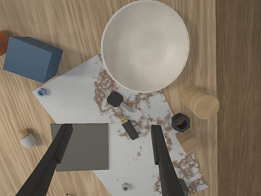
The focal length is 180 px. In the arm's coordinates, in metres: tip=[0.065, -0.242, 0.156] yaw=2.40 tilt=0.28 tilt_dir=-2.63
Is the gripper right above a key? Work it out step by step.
Key: at (117, 101)
Spot straight below the gripper: (112, 70)
Offset right in the image: about 0.009 m
Offset up in the image: about -0.062 m
Image right, in the arm's axes = (cos(yaw), sin(yaw)) = (cos(2.40), sin(2.40)) = (-0.737, 0.675)
Image up, in the arm's axes = (-sin(yaw), cos(yaw)) = (-0.675, -0.737)
Move = offset right * image right + offset up * image up = 0.009 * (-0.737, 0.675) + (-0.062) * (-0.675, -0.737) = (0.035, 0.052) m
Target = tip + move = (0.065, -0.242) + (0.035, 0.052) = (0.100, -0.190) m
Length of the move = sqrt(0.035^2 + 0.052^2) = 0.063 m
Lined up (within 0.02 m)? 0.063 >= 0.02, so no
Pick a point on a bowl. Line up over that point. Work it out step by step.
Bowl: at (144, 46)
Spot straight below the gripper: (112, 70)
Offset right in the image: about 0.057 m
Offset up in the image: about 0.039 m
Image right, in the arm's axes = (cos(yaw), sin(yaw)) = (cos(2.40), sin(2.40)) = (-0.737, 0.675)
Image up, in the arm's axes = (-sin(yaw), cos(yaw)) = (-0.675, -0.737)
Move = offset right * image right + offset up * image up = 0.057 * (-0.737, 0.675) + 0.039 * (-0.675, -0.737) = (-0.068, 0.010) m
Target = tip + move = (0.065, -0.242) + (-0.068, 0.010) = (-0.003, -0.232) m
Length of the move = sqrt((-0.068)^2 + 0.010^2) = 0.069 m
Lined up already (within 0.02 m)? 0.069 >= 0.02, so no
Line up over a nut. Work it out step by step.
Nut: at (43, 91)
Spot straight below the gripper: (112, 70)
Offset right in the image: about -0.122 m
Offset up in the image: about -0.040 m
Image right, in the arm's axes = (cos(yaw), sin(yaw)) = (cos(2.40), sin(2.40)) = (-0.737, 0.675)
Image up, in the arm's axes = (-sin(yaw), cos(yaw)) = (-0.675, -0.737)
Move = offset right * image right + offset up * image up = -0.122 * (-0.737, 0.675) + (-0.040) * (-0.675, -0.737) = (0.117, -0.053) m
Target = tip + move = (0.065, -0.242) + (0.117, -0.053) = (0.182, -0.295) m
Length of the move = sqrt(0.117^2 + (-0.053)^2) = 0.128 m
Lined up already (within 0.02 m)? 0.128 >= 0.02, so no
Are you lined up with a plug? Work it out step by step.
Plug: at (129, 128)
Spot straight below the gripper: (112, 70)
Offset right in the image: about 0.030 m
Offset up in the image: about -0.117 m
Image right, in the arm's axes = (cos(yaw), sin(yaw)) = (cos(2.40), sin(2.40)) = (-0.737, 0.675)
Image up, in the arm's axes = (-sin(yaw), cos(yaw)) = (-0.675, -0.737)
Move = offset right * image right + offset up * image up = 0.030 * (-0.737, 0.675) + (-0.117) * (-0.675, -0.737) = (0.057, 0.106) m
Target = tip + move = (0.065, -0.242) + (0.057, 0.106) = (0.122, -0.136) m
Length of the move = sqrt(0.057^2 + 0.106^2) = 0.120 m
Lined up (within 0.02 m)? 0.120 >= 0.02, so no
